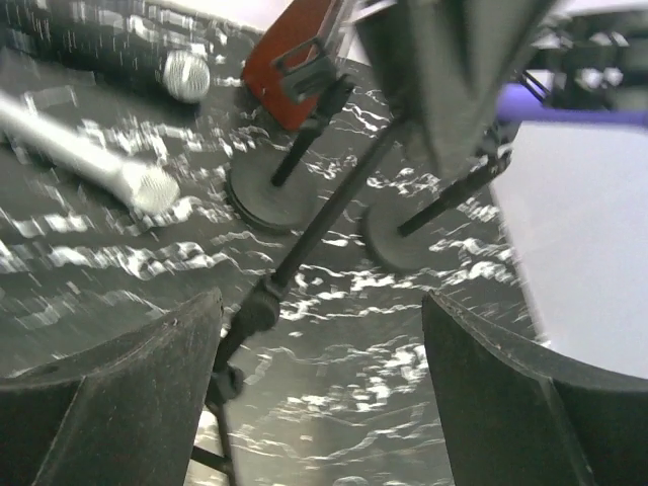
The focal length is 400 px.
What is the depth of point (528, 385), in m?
0.07
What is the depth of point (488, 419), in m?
0.09
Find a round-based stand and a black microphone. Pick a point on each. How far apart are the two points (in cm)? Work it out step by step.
Round-based stand: pixel (275, 210), depth ≈ 45.8 cm
Black microphone: pixel (106, 35), depth ≈ 43.1 cm
Gap across the image ≈ 26.3 cm
Depth gap = 45.8 − 43.1 = 2.7 cm
Straight-line distance = √(gap across the image² + depth gap²) = √(26.3² + 2.7²) = 26.4 cm
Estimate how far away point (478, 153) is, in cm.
37.9
